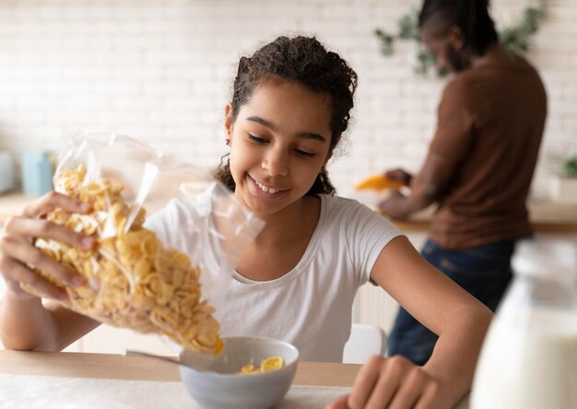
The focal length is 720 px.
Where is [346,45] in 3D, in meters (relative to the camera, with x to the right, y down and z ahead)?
(0.24, -0.66, 2.96)

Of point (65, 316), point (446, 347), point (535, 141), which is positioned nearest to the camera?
point (446, 347)

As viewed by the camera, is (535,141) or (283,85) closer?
(283,85)

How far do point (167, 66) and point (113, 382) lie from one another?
2233mm

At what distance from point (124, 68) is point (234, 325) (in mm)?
2051

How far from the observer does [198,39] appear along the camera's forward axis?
302cm

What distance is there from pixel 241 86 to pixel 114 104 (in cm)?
195

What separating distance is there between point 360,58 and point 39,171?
140 centimetres

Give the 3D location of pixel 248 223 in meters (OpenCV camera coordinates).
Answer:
(-0.05, 0.02, 0.92)

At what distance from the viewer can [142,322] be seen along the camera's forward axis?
81cm

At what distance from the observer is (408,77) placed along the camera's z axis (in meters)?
2.97

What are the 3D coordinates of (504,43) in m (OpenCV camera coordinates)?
(0.87, -0.65, 2.90)

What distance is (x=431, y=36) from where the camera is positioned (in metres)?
2.10

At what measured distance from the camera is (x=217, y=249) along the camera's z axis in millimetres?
895

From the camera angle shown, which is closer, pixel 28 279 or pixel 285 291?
pixel 28 279

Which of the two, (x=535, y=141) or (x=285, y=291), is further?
(x=535, y=141)

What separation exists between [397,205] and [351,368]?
1423 millimetres

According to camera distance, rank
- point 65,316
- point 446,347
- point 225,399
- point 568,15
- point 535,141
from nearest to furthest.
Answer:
1. point 225,399
2. point 446,347
3. point 65,316
4. point 535,141
5. point 568,15

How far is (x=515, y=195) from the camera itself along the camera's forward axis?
216 centimetres

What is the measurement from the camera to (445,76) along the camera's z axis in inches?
116

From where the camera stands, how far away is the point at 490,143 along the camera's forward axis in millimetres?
2070

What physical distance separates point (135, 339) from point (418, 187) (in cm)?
104

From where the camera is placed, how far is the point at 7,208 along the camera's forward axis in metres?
2.65
